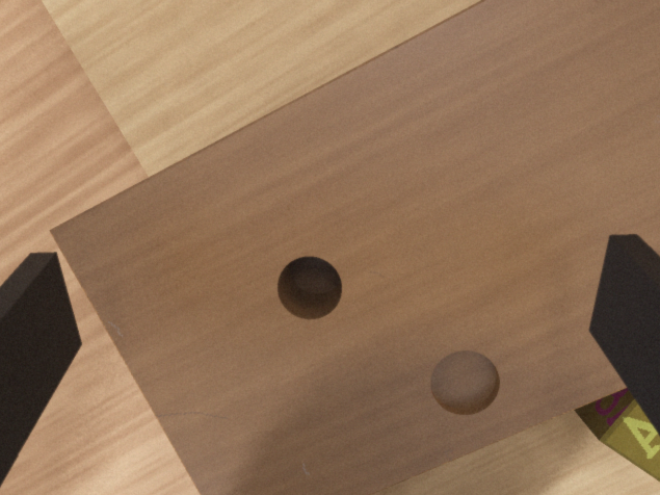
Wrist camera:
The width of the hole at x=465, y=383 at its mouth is 14mm.
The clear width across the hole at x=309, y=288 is 13mm.
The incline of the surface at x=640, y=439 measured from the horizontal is 0°.
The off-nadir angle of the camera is 10°.
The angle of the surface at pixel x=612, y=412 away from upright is 0°.
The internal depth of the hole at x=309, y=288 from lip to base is 21mm.
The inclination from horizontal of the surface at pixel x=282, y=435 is 0°.
